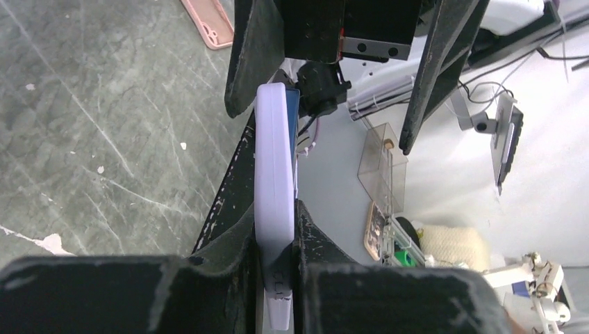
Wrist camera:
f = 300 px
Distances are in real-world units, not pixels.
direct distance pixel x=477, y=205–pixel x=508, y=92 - 89.6 cm
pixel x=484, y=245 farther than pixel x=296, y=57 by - 129.1 cm
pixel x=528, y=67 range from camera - 76.0 cm
